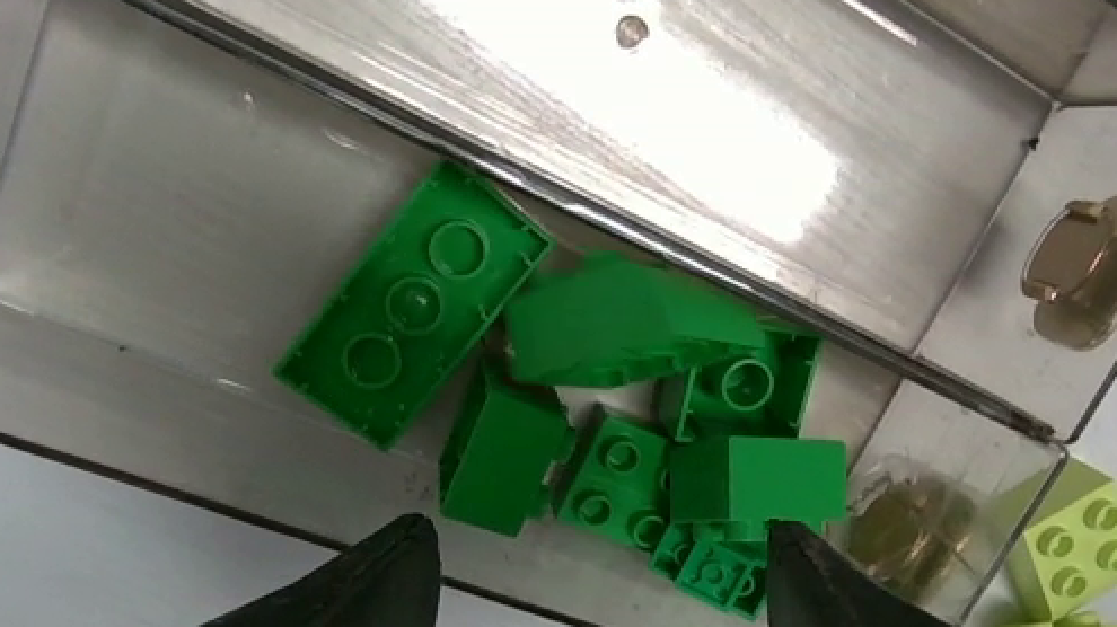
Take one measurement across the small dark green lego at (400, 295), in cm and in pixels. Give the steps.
Actual span: about 3.2 cm
Edge pixels: (358, 262), (469, 350)
Span in the image = sqrt((469 - 358)^2 + (350 - 262)^2) = 142 px
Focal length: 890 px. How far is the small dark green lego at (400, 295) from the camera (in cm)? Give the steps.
Distance = focal length * actual span / span in the image = 890 * 3.2 / 142 = 20.1 cm
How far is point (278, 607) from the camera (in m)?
0.10
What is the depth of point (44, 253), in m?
0.20
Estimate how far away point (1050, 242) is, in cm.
21.5
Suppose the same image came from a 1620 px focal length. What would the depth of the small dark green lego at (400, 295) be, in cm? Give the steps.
Distance = focal length * actual span / span in the image = 1620 * 3.2 / 142 = 36.5 cm
